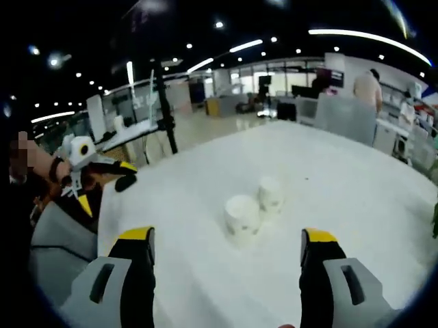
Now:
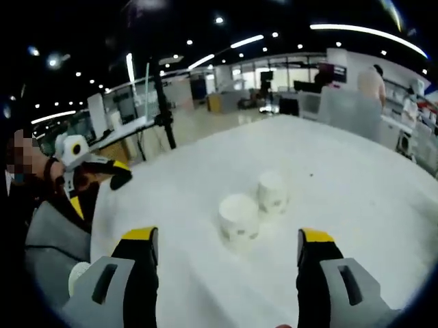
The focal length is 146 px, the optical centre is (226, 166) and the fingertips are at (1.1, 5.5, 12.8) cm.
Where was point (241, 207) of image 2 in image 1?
[246, 207]
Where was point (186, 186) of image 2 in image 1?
[190, 189]
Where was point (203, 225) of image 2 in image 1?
[206, 224]
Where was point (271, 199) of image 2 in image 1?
[269, 200]
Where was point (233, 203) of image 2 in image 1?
[239, 203]
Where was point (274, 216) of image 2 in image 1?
[272, 215]
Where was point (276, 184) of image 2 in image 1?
[275, 187]
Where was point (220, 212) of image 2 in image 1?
[227, 210]
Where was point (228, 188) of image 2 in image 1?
[229, 191]
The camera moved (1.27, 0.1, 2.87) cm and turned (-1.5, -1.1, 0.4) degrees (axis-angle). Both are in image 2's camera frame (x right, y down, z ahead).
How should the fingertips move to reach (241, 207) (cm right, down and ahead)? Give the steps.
In image 1: (246, 207)
Lens distortion: small
With the camera's turn undone = (246, 207) rotated by (1.5, 1.1, -0.4) degrees = (249, 203)
Disparity in x = 249 − 241 = 8 px, too small to triangulate
Depth ≈ 18.6 cm
Right of the camera ≈ 2.1 cm
Down from the camera ≈ 5.4 cm
From the fingertips = (right, down, depth) − fingertips = (2.1, 5.4, 18.6) − (1.1, 5.5, 12.8) = (1.0, -0.1, 5.8) cm
Is that point where the fingertips would close? no
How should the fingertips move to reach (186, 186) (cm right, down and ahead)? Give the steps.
In image 1: (190, 189)
Lens distortion: small
With the camera's turn undone = (190, 189) rotated by (1.5, 1.1, -0.4) degrees = (193, 185)
Disparity in x = 193 − 186 = 7 px, too small to triangulate
Depth ≈ 37.0 cm
Right of the camera ≈ -10.4 cm
Down from the camera ≈ 5.4 cm
From the fingertips = (right, down, depth) − fingertips = (-10.4, 5.4, 37.0) − (1.1, 5.5, 12.8) = (-11.5, -0.1, 24.2) cm
Is that point where the fingertips would close? no
